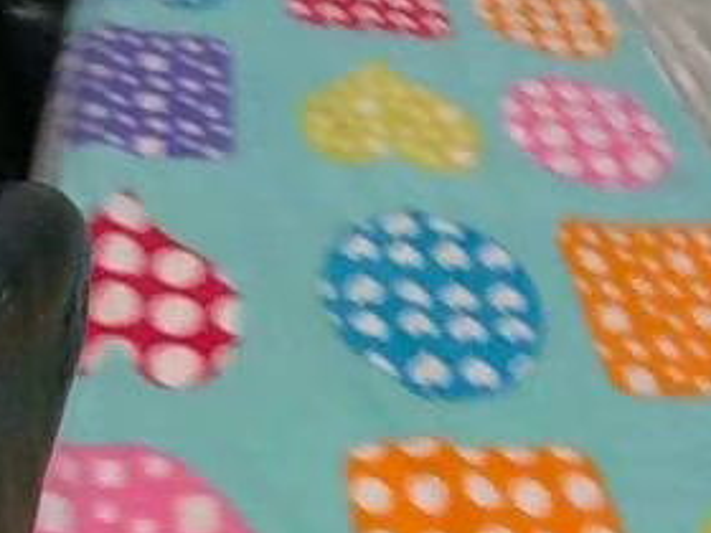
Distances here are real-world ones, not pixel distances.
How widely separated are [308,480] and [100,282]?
5.92 inches

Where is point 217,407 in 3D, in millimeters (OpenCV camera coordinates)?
(-65, 66, 499)

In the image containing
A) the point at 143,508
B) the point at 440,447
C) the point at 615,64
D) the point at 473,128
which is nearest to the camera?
the point at 143,508

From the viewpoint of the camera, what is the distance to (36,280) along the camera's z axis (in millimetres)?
84

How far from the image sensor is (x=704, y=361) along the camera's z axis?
58.9 cm

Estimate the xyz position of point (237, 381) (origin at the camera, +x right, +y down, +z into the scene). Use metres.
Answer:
(-0.057, 0.056, 0.512)

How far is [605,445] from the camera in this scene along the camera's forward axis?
53.1 centimetres

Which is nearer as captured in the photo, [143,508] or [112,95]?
[143,508]

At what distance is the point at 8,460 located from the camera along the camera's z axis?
0.08 m

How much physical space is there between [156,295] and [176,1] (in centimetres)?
29.4

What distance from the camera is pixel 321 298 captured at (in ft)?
1.85

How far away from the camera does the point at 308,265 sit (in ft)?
1.91

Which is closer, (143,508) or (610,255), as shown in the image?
(143,508)

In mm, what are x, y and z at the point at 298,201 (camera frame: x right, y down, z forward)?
(-33, -39, 615)

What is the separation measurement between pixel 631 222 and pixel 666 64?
232 mm

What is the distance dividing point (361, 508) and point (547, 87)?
40.2cm

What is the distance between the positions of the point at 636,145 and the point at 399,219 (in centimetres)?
21.2

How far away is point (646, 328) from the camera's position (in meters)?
0.60

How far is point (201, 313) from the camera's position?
0.54 meters

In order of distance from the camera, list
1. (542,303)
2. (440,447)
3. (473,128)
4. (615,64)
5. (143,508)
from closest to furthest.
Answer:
(143,508)
(440,447)
(542,303)
(473,128)
(615,64)

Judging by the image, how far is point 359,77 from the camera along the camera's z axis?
0.72m

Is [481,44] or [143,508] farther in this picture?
[481,44]

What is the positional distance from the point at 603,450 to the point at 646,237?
18.1 centimetres
